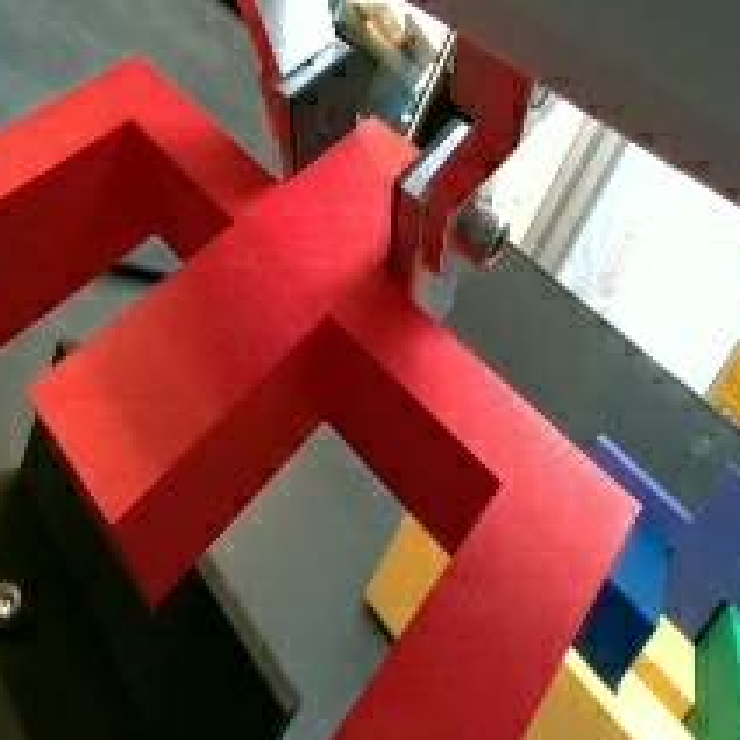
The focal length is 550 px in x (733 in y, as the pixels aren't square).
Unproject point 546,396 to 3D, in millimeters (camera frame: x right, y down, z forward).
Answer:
(164, 19, 520)

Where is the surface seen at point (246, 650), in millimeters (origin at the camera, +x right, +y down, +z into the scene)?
(-31, 53, 133)

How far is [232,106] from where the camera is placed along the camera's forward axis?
0.479 metres

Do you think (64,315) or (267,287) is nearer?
(267,287)

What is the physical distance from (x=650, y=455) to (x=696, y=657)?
19.1 centimetres

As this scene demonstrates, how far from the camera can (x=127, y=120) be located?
13.6 cm

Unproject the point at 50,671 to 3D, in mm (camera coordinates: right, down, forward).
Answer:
(-89, 63, 144)

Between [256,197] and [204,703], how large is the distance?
9.9 cm

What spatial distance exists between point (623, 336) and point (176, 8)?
0.435 m

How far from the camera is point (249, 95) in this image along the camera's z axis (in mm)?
503

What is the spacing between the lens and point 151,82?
14.5 cm

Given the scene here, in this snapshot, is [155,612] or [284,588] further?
[284,588]

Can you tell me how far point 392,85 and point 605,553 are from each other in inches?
119.16

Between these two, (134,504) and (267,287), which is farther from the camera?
(267,287)

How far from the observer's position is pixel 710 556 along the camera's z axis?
0.324 metres

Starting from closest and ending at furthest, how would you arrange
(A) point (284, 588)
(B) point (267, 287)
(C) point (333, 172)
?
1. (B) point (267, 287)
2. (C) point (333, 172)
3. (A) point (284, 588)

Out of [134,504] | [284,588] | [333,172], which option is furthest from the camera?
[284,588]

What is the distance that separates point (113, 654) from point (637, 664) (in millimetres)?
246

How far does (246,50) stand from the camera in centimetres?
50.2

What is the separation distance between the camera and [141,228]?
15.4 cm

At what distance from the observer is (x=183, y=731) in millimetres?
143

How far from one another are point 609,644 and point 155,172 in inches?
8.40

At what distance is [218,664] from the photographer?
13.7cm
